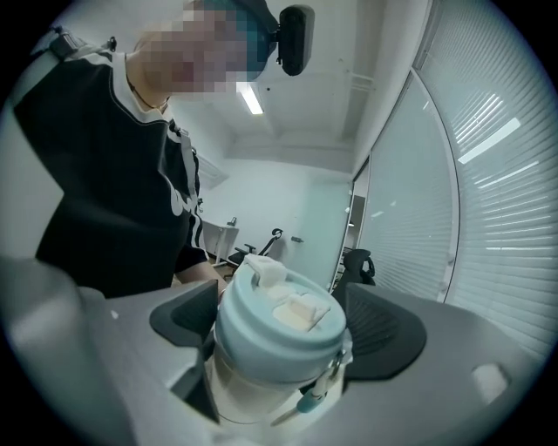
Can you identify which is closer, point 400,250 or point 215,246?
point 400,250

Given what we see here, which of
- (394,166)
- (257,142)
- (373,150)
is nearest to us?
(394,166)

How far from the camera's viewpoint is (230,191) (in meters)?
2.913

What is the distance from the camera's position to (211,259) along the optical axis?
2.670 meters

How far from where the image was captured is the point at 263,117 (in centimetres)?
217.4

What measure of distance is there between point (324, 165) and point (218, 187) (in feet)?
8.175

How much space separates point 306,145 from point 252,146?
130.7 centimetres

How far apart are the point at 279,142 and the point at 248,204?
1.589 m

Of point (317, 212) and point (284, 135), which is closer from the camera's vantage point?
point (317, 212)

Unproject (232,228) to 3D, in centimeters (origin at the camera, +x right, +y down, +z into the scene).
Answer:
(-103.3, 15.5, 269.6)

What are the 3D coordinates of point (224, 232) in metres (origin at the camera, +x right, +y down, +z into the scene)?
(-1.201, 0.230, 2.669)

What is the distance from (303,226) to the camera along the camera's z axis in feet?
7.866

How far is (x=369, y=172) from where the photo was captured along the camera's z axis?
134.9cm

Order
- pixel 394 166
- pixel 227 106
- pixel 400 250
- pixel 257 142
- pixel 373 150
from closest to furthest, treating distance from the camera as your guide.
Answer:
pixel 400 250 < pixel 394 166 < pixel 373 150 < pixel 227 106 < pixel 257 142

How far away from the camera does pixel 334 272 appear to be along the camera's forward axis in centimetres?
216.6

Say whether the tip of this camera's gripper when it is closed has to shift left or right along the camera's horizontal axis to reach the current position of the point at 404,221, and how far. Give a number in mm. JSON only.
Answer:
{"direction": "right", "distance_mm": 719}

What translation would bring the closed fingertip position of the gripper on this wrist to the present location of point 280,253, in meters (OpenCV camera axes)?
(-0.008, 0.565, 2.347)

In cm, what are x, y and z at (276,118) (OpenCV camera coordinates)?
(-9.3, -223.3, 242.1)

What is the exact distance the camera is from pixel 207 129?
7.668ft

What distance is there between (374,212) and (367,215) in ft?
0.552

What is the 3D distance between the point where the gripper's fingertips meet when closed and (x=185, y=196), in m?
0.192

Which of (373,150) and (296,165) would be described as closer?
(373,150)

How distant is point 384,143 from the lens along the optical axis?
963 mm

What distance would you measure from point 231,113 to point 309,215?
2.832 meters

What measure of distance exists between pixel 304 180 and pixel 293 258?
1501mm

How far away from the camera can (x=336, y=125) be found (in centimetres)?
211.9

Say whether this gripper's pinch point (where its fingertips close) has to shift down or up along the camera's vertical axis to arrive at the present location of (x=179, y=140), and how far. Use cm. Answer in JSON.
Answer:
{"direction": "up", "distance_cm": 19.6}
